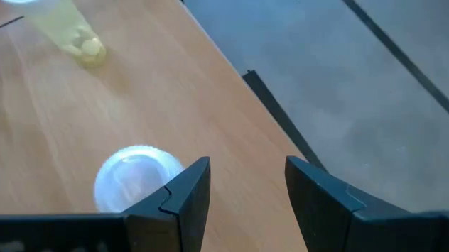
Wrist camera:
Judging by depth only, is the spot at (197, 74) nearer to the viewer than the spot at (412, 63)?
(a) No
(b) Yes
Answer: (b) Yes
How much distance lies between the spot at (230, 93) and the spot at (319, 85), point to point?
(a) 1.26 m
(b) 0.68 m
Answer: (a) 1.26 m
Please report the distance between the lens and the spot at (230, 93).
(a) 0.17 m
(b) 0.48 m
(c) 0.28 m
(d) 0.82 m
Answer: (a) 0.17 m
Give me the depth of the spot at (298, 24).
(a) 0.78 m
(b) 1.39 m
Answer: (b) 1.39 m
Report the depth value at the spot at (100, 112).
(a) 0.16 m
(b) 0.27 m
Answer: (a) 0.16 m
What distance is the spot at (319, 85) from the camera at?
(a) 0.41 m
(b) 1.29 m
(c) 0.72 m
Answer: (b) 1.29 m
